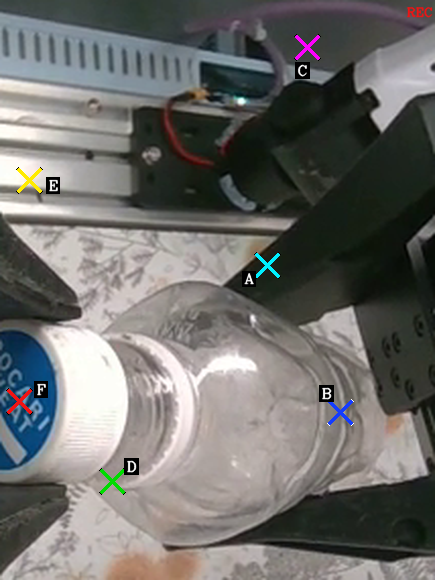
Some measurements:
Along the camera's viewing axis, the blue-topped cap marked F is thirteen centimetres out.
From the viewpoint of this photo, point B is nineteen centimetres away.
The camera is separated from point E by fifty-four centimetres.
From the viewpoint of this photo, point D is fifteen centimetres away.
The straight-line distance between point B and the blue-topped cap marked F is nine centimetres.
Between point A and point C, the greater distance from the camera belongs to point C.
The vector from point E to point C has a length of twenty-eight centimetres.
